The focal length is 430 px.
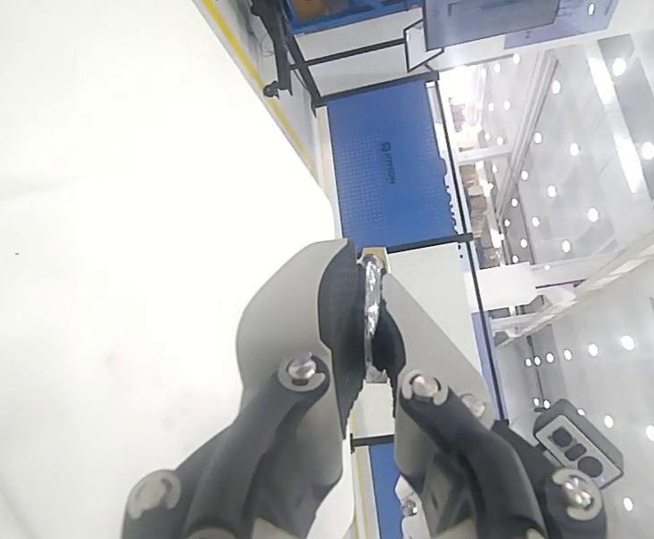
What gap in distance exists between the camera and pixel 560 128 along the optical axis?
18.772 feet

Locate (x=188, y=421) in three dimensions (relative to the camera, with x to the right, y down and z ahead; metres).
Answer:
(-0.098, 0.108, 0.308)

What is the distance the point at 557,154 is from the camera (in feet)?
19.381

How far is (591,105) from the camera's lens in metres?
4.993

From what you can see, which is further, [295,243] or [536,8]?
[536,8]

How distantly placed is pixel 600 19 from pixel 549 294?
3.880 m

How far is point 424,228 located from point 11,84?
3.488 metres

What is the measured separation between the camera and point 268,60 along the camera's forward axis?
2.935 metres

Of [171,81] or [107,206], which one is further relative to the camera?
[171,81]

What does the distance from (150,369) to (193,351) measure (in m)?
0.053

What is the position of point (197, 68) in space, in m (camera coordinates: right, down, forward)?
(-0.116, -0.181, 0.400)

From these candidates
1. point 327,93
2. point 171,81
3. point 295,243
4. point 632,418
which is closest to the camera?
point 171,81

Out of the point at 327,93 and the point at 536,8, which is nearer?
the point at 536,8

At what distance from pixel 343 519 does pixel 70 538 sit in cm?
57.4

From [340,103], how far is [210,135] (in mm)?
3815

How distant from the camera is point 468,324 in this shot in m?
3.287

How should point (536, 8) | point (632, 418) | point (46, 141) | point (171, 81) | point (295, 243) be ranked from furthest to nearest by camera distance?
1. point (632, 418)
2. point (536, 8)
3. point (295, 243)
4. point (171, 81)
5. point (46, 141)

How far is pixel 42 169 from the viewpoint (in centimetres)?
22.0

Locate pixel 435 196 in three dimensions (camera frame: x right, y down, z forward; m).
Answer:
(0.924, -0.620, 3.564)

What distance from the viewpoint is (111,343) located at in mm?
248

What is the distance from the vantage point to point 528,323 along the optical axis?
22.078ft

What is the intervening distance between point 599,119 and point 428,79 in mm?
2722

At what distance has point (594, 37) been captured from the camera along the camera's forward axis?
11.043 ft
